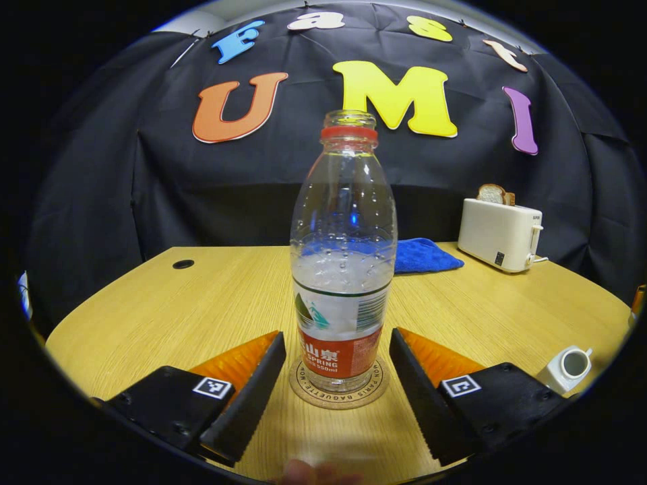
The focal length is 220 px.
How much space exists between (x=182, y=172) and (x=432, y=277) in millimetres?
696

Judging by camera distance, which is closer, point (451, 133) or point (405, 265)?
point (405, 265)

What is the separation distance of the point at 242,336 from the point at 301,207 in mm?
192

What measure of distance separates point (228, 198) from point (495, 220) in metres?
0.643

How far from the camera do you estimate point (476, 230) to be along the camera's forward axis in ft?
1.354

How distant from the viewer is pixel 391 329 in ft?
0.722

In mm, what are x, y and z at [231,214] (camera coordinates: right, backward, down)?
(-245, -532, -84)

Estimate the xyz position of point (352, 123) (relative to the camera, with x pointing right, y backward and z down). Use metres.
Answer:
(0.013, -0.092, -0.068)

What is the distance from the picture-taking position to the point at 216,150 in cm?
48.4

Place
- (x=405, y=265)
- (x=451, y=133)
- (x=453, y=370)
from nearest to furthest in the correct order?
(x=453, y=370) < (x=405, y=265) < (x=451, y=133)

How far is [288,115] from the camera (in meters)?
0.460

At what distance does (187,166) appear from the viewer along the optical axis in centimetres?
49.3

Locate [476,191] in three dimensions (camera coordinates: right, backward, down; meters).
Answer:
(0.445, -0.503, -0.176)

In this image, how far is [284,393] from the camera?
0.135 metres

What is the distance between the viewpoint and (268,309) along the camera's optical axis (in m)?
0.269

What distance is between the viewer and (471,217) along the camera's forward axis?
1.412 ft

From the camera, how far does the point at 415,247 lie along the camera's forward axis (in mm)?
449

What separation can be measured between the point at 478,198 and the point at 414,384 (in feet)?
1.777

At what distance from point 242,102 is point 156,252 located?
59.9 centimetres

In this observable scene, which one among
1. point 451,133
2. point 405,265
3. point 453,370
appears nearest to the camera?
point 453,370

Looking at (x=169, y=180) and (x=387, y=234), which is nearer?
(x=387, y=234)

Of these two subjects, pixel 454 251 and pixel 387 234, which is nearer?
pixel 387 234

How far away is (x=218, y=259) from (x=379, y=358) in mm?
420
